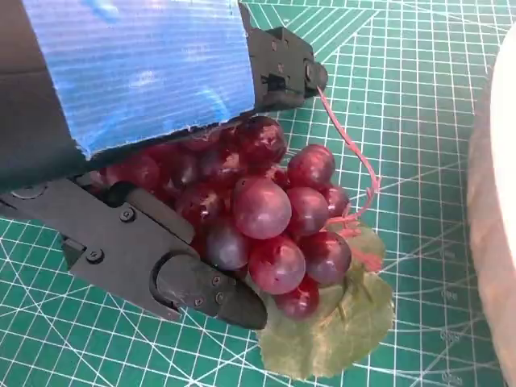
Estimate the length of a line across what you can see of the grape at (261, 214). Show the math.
True span ≈ 2.1 cm
Edge pixels: (261, 176), (261, 239)
Span in pixels = 239 − 176 = 63 px
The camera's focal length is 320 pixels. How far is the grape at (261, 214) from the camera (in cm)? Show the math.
Depth = focal length × true span ÷ span in pixels = 320 × 2.1 ÷ 63 = 10.7 cm
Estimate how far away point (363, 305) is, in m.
0.126
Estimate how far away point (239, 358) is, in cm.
12.7
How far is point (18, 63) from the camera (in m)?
0.049
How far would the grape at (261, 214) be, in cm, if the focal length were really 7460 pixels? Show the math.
Depth = focal length × true span ÷ span in pixels = 7460 × 2.1 ÷ 63 = 248.7 cm
